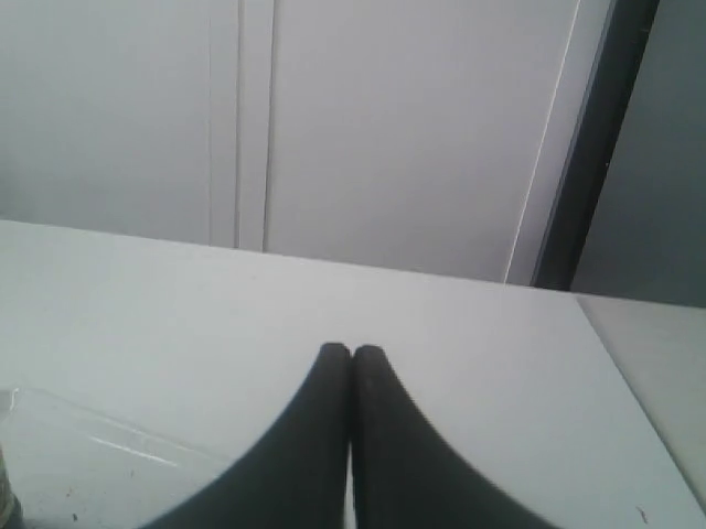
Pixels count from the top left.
[request] How far from the spot at (348, 109) is the spot at (385, 19)?
[A] 16.2 centimeters [B] 9.0 centimeters
[reply] A
[request] Estimate the distance that separates the spot at (435, 179) and the spot at (407, 125).
[A] 11.3 centimeters [B] 5.7 centimeters
[reply] A
[request] Is the spot at (153, 304) out past 40 centimeters from the camera?
[A] Yes [B] No
[reply] A
[request] For this image, determine the depth of the spot at (330, 40).
[A] 94.0 centimeters [B] 176.6 centimeters
[reply] A
[request] What's the camera's distance to the spot at (596, 251)?
[A] 287.5 centimeters [B] 61.6 centimeters [C] 172.0 centimeters [D] 102.9 centimeters
[reply] D
